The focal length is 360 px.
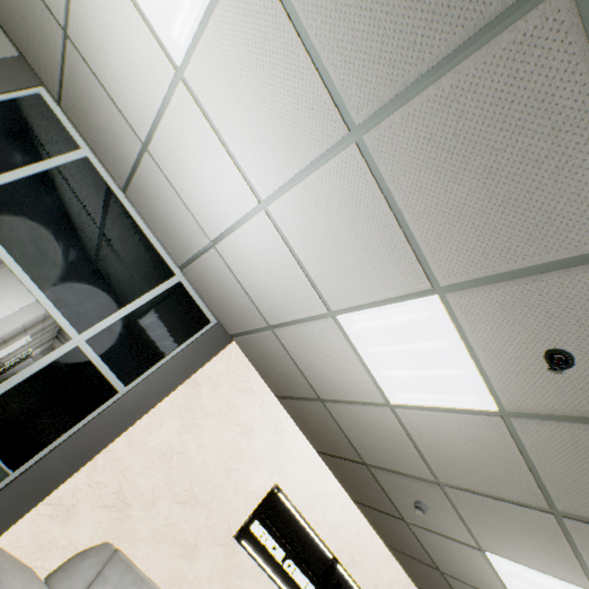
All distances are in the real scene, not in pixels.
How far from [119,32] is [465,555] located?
5.81 metres

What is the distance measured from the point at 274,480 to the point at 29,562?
7.99 ft

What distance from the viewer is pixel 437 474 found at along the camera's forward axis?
323 centimetres

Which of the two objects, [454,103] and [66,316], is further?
[66,316]

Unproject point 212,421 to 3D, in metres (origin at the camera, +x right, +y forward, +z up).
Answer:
(-0.95, 4.23, -1.49)

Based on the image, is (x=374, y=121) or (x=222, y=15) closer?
(x=374, y=121)

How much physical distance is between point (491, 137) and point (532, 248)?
55 cm

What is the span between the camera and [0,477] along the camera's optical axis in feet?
10.6

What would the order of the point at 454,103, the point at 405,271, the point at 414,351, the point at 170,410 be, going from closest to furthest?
the point at 454,103 < the point at 405,271 < the point at 414,351 < the point at 170,410

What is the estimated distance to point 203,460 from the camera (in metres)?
4.09

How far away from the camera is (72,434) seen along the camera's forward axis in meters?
3.49

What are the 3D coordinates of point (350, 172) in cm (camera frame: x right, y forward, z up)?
(33, 209, 70)

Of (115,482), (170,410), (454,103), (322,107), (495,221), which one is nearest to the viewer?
(454,103)

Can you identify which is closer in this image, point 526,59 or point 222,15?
point 526,59

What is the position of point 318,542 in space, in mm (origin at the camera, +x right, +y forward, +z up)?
(328, 4602, -3281)

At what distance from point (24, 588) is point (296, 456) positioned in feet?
9.43

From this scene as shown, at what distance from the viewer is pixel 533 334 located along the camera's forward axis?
6.11 ft

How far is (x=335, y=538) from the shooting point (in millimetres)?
4836

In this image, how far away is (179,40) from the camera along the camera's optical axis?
2406 millimetres

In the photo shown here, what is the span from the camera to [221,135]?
2655mm

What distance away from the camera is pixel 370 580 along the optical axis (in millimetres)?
5026

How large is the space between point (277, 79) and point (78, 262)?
291cm

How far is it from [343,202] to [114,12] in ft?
6.85
